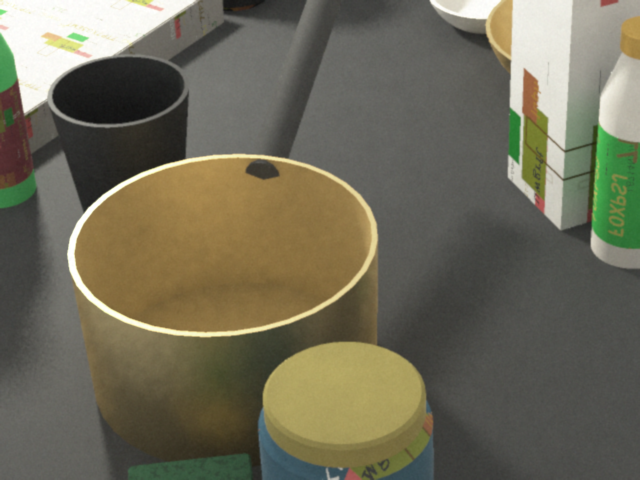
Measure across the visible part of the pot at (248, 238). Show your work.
Real size ≈ 16.8 cm
Edges: (70, 266), (374, 219)
Apparent size = sqrt((374 - 70)^2 + (266 - 219)^2) = 308 px
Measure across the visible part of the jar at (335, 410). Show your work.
Real size ≈ 8.3 cm
Edges: (262, 410), (430, 410)
Apparent size = 430 - 262 = 168 px
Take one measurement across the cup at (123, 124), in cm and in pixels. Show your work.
Real size ≈ 8.1 cm
Edges: (62, 144), (187, 104)
Apparent size = sqrt((187 - 62)^2 + (144 - 104)^2) = 131 px
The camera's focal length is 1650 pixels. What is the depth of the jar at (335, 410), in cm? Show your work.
Depth = focal length * real size / apparent size = 1650 * 8.3 / 168 = 81.5 cm
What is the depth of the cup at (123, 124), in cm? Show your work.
Depth = focal length * real size / apparent size = 1650 * 8.1 / 131 = 102.0 cm
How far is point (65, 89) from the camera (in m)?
1.052
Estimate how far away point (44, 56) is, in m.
1.210
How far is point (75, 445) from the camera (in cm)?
91.7
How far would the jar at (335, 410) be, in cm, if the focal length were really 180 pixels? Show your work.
Depth = focal length * real size / apparent size = 180 * 8.3 / 168 = 8.9 cm
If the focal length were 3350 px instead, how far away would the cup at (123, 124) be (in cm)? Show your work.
Depth = focal length * real size / apparent size = 3350 * 8.1 / 131 = 207.1 cm
